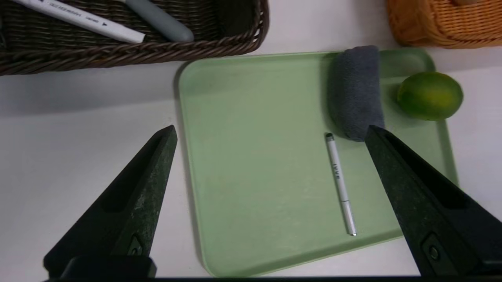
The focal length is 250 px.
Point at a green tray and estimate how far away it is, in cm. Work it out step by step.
Position in the image: (257, 120)
Edge pixels: (274, 55), (304, 262)
Size in the image = √((304 − 274)² + (262 − 55)²) = 209 px
Physical size ≈ 27.4 cm
Depth = focal length × physical size ÷ size in the image = 250 × 27.4 ÷ 209 = 32.8 cm
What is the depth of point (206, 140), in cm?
31.2
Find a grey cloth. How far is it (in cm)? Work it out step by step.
Position in the image: (354, 104)
Edge pixels: (350, 49), (358, 141)
Size in the image = √((358 − 350)² + (141 − 49)²) = 92 px
Physical size ≈ 11.9 cm
Depth = focal length × physical size ÷ size in the image = 250 × 11.9 ÷ 92 = 32.3 cm
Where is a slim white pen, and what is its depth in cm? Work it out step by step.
Position in the image: (330, 139)
Edge pixels: (328, 133), (353, 235)
Size in the image = √((353 − 328)² + (235 − 133)²) = 105 px
Physical size ≈ 13.9 cm
Depth = focal length × physical size ÷ size in the image = 250 × 13.9 ÷ 105 = 33.1 cm
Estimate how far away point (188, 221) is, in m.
0.300
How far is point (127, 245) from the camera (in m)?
0.071
